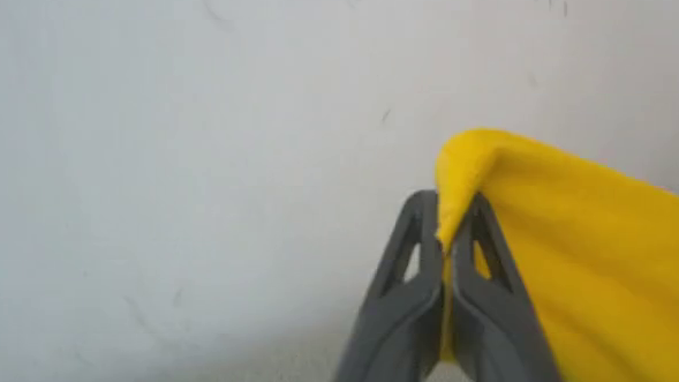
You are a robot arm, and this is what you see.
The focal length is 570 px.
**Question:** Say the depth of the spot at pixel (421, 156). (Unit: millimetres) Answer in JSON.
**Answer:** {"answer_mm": 520}

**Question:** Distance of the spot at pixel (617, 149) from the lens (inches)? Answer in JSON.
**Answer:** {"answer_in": 21.8}

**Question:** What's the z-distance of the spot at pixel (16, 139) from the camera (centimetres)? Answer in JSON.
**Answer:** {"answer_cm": 46.4}

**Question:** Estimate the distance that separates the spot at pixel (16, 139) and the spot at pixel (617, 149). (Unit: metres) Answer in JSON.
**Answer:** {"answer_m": 0.524}

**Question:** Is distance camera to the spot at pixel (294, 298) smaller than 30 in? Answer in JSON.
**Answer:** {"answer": true}

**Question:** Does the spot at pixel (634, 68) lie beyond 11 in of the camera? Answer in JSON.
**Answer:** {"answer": true}

